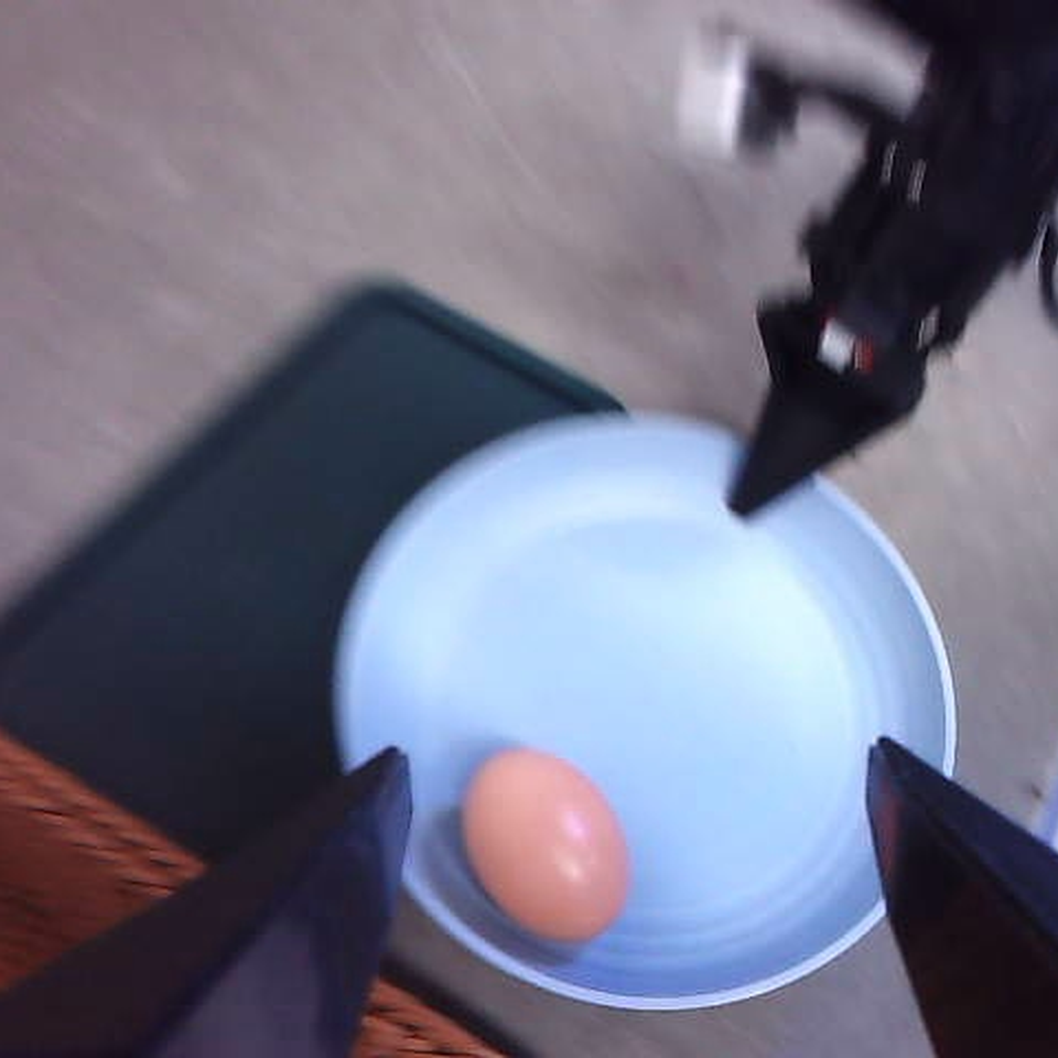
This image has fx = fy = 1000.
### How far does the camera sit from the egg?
0.296 m

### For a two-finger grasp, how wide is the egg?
0.044 m

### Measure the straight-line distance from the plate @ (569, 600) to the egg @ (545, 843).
0.108 m

